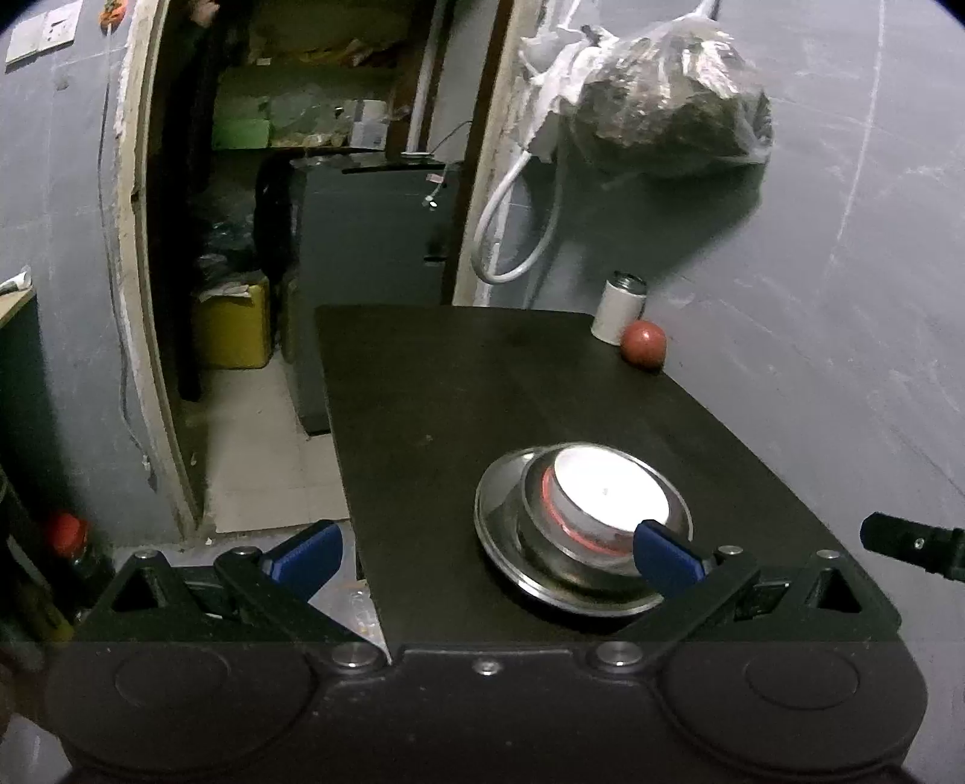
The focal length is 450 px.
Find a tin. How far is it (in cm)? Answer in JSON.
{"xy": [616, 308], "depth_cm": 66.8}
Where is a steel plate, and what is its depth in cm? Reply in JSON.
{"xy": [495, 513], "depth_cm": 31.4}
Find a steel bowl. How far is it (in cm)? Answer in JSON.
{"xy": [546, 531], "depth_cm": 26.9}
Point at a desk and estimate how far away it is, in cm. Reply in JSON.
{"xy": [435, 386], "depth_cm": 48.7}
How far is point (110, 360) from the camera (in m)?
0.68
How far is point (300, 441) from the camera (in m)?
1.44
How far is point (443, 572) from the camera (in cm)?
29.9
